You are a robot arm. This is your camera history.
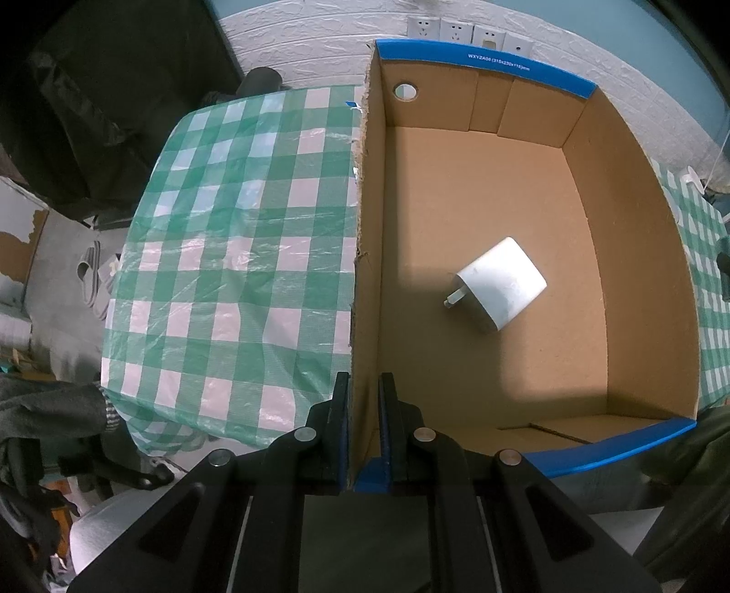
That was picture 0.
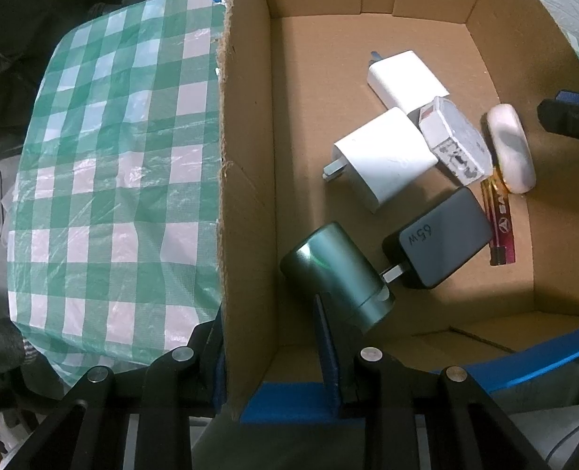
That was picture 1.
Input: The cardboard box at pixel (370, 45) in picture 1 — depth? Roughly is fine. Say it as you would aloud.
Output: Twenty-one centimetres.
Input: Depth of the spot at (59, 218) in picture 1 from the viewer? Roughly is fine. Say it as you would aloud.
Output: Twenty-two centimetres.
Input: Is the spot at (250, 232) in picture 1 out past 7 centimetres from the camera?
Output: Yes.
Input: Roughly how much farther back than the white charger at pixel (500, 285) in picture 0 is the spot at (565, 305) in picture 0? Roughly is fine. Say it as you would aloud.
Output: Four centimetres.
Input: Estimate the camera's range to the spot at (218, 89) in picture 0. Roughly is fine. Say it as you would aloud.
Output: Fifty-two centimetres.
